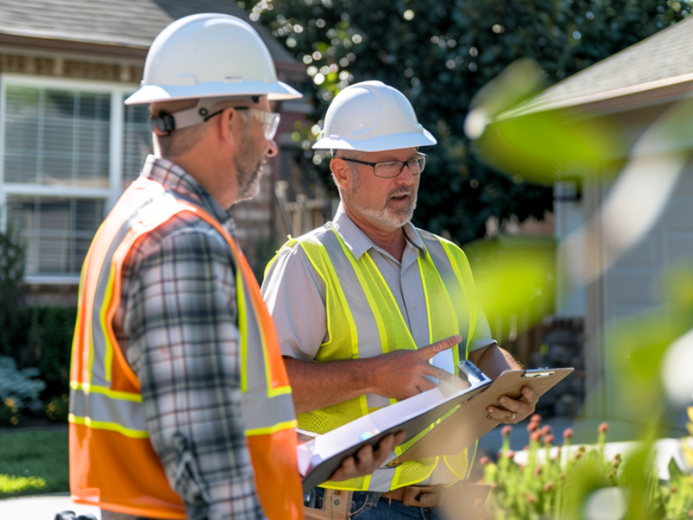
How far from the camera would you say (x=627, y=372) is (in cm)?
61

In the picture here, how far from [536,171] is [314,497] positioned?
7.04 ft

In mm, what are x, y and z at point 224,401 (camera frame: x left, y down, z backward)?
(203, 235, -1729)

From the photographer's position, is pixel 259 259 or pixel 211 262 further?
pixel 259 259

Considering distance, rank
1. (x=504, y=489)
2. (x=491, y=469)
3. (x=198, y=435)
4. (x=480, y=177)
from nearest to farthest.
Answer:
(x=198, y=435) < (x=504, y=489) < (x=491, y=469) < (x=480, y=177)

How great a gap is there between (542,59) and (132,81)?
4387 mm

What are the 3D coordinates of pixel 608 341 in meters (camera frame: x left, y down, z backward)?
(-0.16, 0.05, -0.63)

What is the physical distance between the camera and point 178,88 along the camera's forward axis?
6.45ft

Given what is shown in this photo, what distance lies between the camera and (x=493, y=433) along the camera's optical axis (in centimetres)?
908

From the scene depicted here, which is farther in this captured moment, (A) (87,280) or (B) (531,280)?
(A) (87,280)

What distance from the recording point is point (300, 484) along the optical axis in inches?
75.7

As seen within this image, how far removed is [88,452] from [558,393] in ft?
30.2

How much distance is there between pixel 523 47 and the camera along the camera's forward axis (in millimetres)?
10939

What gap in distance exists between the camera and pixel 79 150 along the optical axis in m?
10.9

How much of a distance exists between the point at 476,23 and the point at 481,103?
11073mm

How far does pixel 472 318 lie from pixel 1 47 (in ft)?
32.6

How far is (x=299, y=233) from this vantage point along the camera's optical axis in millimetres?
12701

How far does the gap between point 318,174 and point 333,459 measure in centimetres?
1057

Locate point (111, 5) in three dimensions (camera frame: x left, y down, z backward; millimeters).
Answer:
(2597, -2815, -11610)

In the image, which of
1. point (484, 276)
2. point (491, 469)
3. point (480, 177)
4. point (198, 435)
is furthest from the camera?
point (480, 177)

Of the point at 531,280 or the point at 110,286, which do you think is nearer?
the point at 531,280

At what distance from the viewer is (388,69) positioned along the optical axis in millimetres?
12227

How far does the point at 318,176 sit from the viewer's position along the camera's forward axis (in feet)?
41.4
